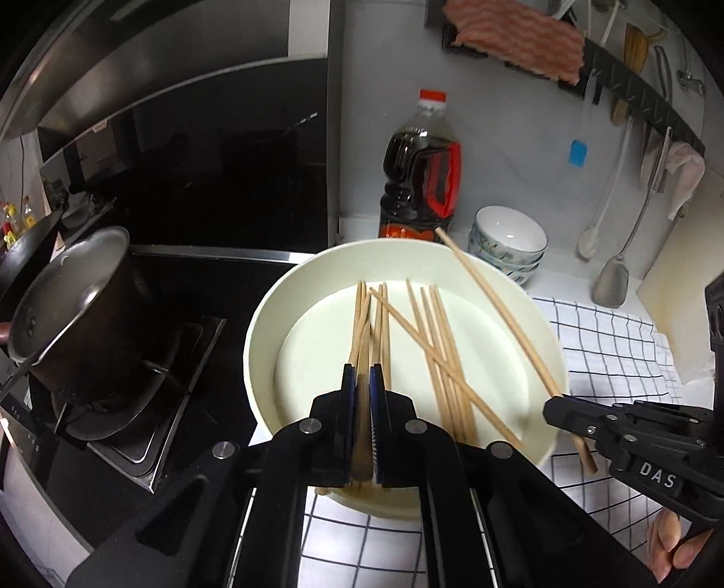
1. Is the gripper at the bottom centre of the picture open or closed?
Nearly closed
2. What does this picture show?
A kitchen counter with wooden chopsticks in a pale container, black grippers reaching in, a dark pot on a gas hob to the left, and a bottle of dark liquid and stacked bowls behind.
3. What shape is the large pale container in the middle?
Round
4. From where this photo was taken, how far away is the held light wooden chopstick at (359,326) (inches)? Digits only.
11.5
